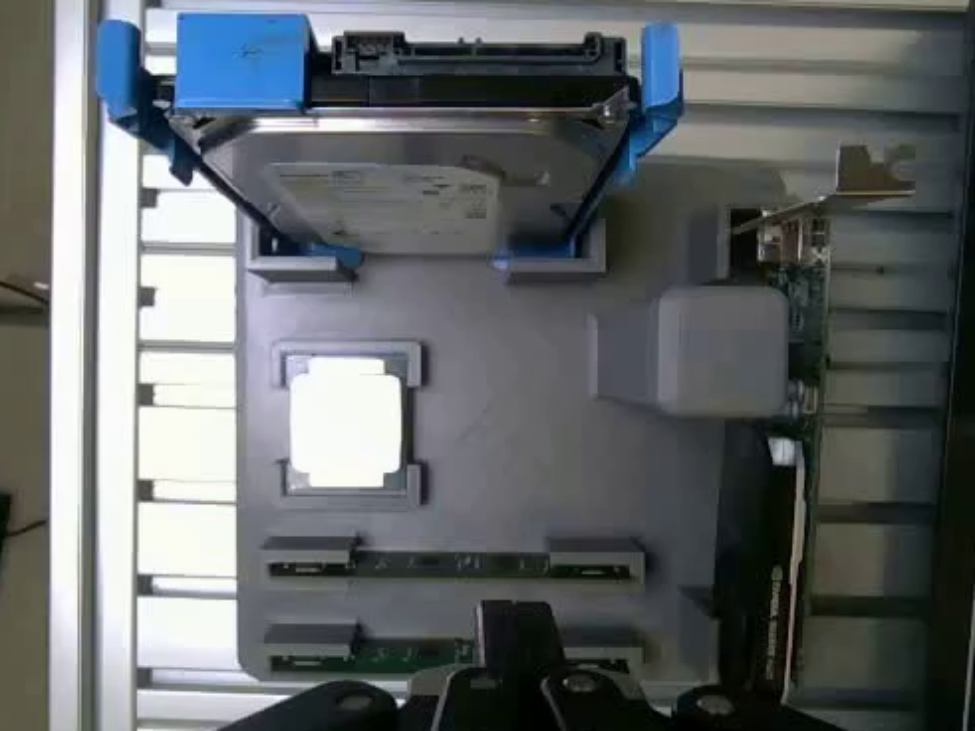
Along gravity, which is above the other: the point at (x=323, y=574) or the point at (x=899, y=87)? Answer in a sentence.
The point at (x=323, y=574) is higher.
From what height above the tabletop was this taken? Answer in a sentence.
The camera is at 32.0 cm.
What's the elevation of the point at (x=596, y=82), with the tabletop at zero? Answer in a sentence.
Its height is 15.7 cm.
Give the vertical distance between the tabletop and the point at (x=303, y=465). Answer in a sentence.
It's 2.3 cm up.
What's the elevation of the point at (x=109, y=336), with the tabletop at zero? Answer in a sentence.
Its height is 0.0 cm.
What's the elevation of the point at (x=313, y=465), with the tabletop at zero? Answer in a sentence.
Its height is 2.3 cm.
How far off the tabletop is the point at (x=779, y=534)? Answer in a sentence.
It's 8.1 cm up.
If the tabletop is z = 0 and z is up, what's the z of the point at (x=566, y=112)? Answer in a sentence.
Its height is 15.7 cm.
